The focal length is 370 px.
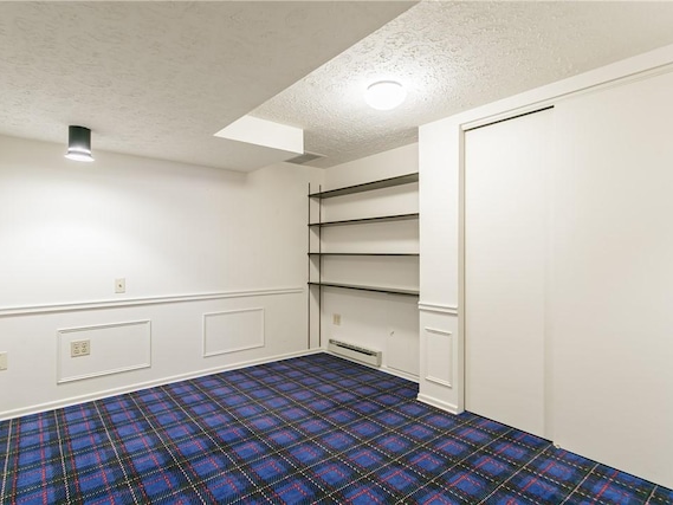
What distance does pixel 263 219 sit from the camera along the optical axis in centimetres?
424

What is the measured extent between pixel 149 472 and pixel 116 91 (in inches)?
84.1

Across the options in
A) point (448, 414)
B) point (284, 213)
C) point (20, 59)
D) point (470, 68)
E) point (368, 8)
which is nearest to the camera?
point (368, 8)

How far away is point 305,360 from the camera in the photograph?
438cm

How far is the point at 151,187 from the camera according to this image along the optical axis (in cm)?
345

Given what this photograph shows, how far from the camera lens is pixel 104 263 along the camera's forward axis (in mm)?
3202

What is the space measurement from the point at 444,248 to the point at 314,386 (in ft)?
5.78

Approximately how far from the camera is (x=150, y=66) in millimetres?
1704

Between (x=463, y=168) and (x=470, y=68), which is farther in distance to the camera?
(x=463, y=168)

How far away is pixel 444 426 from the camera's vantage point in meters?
2.73

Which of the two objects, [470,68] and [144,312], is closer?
[470,68]

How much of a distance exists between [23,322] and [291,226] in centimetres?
266

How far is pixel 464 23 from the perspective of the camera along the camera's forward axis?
1.75 metres

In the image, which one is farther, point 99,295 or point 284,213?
point 284,213

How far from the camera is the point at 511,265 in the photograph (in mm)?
2697

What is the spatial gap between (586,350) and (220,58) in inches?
102

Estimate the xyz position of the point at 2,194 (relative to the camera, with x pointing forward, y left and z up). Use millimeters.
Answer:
(2759, 2521, 438)

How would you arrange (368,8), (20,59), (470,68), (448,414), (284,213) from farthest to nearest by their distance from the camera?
1. (284,213)
2. (448,414)
3. (470,68)
4. (20,59)
5. (368,8)

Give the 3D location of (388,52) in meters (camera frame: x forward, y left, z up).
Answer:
(1.98, -0.27, 1.06)

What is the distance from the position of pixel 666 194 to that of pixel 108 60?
112 inches

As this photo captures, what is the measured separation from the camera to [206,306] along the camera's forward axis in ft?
12.5

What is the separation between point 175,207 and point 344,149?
5.92 feet

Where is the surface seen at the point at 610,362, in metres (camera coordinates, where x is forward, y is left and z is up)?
(2.22, -1.61, -0.65)
